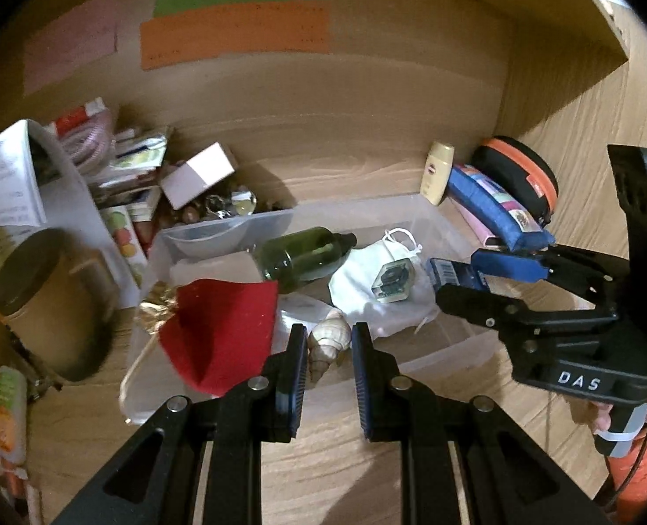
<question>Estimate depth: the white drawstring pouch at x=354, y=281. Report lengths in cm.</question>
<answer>About 21.4 cm</answer>
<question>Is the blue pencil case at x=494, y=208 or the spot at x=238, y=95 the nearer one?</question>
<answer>The spot at x=238, y=95</answer>
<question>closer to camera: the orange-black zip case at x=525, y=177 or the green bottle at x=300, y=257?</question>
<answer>The green bottle</answer>
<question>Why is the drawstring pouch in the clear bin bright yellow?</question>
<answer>The pouch with the gold tie isn't yellow; it is red.</answer>
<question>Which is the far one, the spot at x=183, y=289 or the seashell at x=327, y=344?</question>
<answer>The spot at x=183, y=289</answer>
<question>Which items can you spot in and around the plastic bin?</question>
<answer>There is a green bottle, a red pouch, a white pouch, a seashell, a blue case, a black and orange zip case, a small cream bottle, a white box and a brown jar.</answer>
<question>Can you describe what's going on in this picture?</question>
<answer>Black robot grippers reach toward a clear plastic bin on a wooden surface, with assorted small items inside it. More clutter is piled to the left, including a brown jar, and a few cases sit at the back right. Coloured paper pieces are stuck along the wooden panel behind.</answer>
